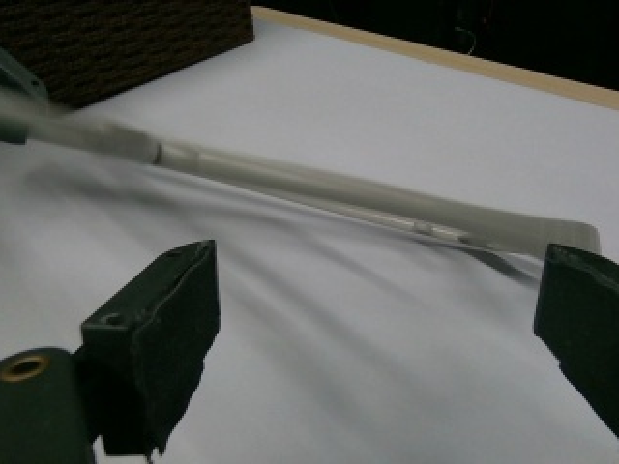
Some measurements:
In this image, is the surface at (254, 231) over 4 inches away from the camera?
yes
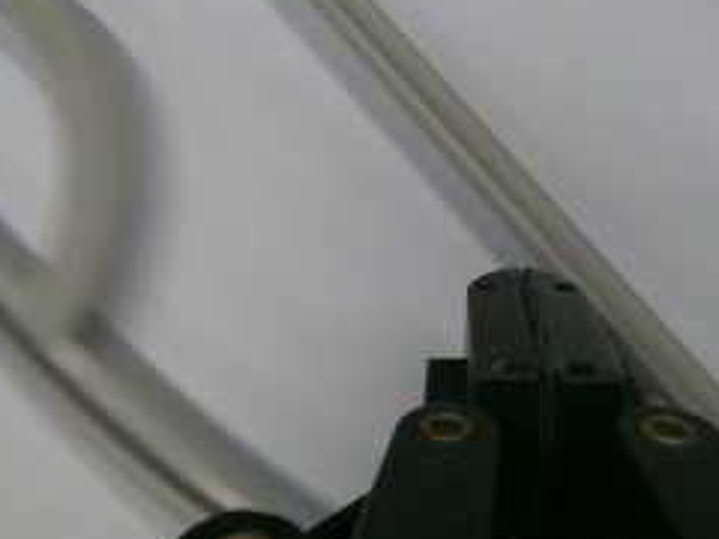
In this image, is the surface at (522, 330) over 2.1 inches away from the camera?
yes
